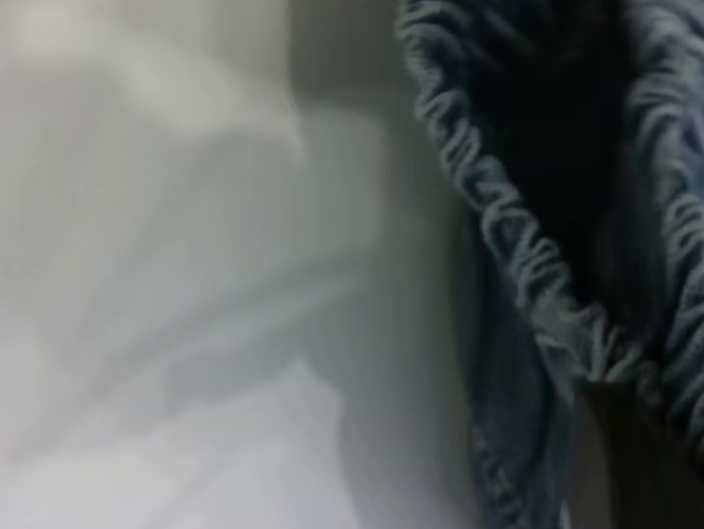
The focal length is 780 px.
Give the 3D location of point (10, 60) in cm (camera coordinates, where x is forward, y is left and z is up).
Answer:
(14.8, 6.3, 3.8)

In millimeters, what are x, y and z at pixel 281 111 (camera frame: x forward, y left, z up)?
(171, 15, 34)

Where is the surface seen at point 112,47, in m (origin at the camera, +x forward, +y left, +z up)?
(0.157, 0.048, 0.043)

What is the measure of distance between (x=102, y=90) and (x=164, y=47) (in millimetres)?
15

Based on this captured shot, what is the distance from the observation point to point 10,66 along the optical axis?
5.84 inches

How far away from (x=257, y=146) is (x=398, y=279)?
4.5cm

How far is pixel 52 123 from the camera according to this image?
0.503ft

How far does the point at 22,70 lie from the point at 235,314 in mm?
64

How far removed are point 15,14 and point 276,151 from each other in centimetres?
5.6

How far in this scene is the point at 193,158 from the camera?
0.165m

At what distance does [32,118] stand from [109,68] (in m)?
0.018

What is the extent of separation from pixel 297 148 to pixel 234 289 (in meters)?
0.034

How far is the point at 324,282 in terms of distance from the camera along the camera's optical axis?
0.177 metres

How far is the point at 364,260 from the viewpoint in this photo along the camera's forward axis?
0.590 ft

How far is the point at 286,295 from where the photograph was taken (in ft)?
0.575

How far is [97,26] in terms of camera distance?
156 mm

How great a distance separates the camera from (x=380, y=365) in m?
0.184

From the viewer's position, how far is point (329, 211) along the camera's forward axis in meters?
0.177
